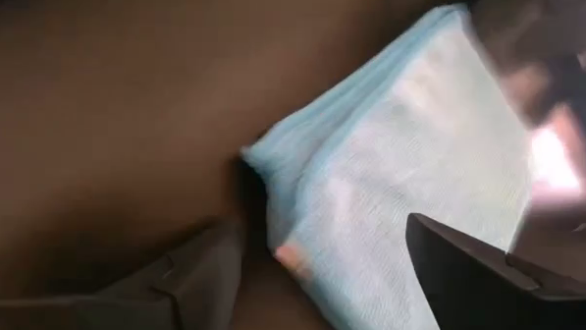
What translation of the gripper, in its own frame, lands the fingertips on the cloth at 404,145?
44mm to the right, 14mm up, 61mm forward

